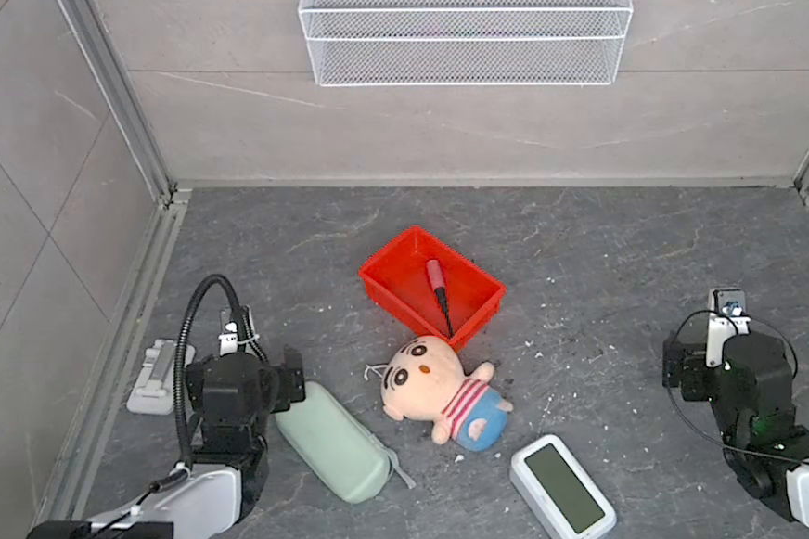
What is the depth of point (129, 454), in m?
0.915
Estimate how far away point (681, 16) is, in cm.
101.1
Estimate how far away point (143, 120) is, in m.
1.151
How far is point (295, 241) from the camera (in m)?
1.161
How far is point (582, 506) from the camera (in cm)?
82.6
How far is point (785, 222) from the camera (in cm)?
119.3
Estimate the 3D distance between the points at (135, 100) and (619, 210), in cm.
84.4
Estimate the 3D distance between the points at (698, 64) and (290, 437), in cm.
83.6
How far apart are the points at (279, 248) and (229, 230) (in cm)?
10.0
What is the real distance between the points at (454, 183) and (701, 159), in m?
0.459
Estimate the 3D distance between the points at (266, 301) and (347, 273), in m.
0.135
